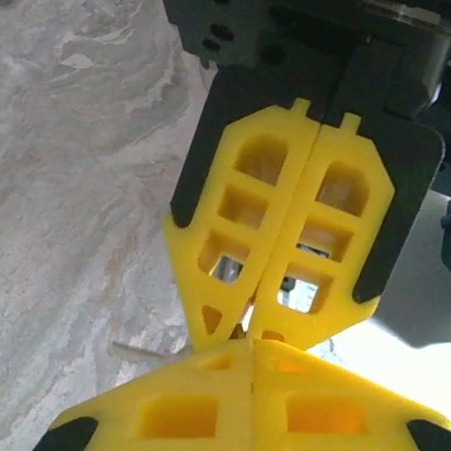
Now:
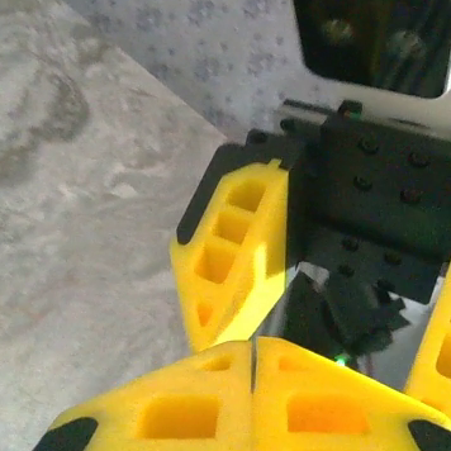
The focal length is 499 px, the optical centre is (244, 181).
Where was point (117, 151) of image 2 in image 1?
[65, 17]
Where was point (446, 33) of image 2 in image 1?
moved
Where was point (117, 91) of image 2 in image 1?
out of view
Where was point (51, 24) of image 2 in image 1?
out of view
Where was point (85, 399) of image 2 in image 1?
[62, 276]
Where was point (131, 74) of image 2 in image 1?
out of view
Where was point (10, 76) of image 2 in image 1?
out of view
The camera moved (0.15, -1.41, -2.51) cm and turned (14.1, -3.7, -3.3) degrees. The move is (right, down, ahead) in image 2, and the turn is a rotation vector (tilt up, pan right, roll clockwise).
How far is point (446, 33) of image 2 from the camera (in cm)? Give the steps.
In image 1: it moved, so can't triangulate
Depth by eye ≈ 11.5 cm
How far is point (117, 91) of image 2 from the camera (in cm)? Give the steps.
In image 1: out of view, so can't triangulate
Depth by eye ≈ 65.9 cm
